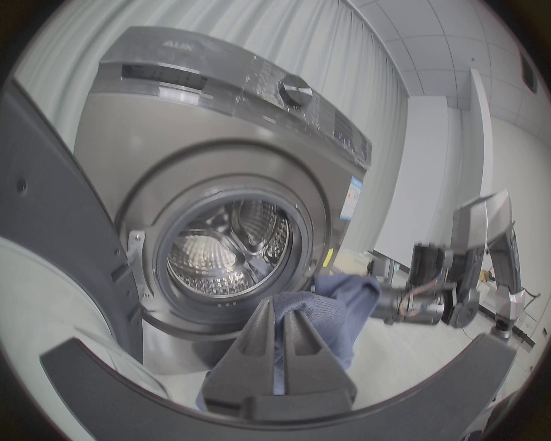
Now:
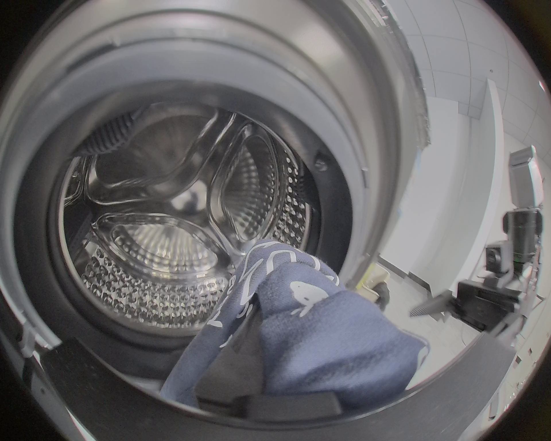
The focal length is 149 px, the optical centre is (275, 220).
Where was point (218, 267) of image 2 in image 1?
[237, 264]
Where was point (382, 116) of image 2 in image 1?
[307, 179]
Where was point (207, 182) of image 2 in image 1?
[228, 207]
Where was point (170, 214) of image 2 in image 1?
[204, 228]
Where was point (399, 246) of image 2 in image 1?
[402, 243]
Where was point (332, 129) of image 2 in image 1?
[277, 199]
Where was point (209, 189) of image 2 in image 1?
[230, 211]
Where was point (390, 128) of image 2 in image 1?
[314, 182]
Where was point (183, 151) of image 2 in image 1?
hidden
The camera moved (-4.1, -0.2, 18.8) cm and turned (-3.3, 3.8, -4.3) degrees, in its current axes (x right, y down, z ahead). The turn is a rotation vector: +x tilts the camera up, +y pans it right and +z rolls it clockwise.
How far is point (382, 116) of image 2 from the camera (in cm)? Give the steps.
Same point in image 1: (307, 179)
Lens distortion: too large to triangulate
Depth by eye ~ 9.3 cm
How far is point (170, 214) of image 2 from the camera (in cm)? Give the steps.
Same point in image 1: (204, 228)
Lens distortion: too large to triangulate
Depth by eye ~ 30.1 cm
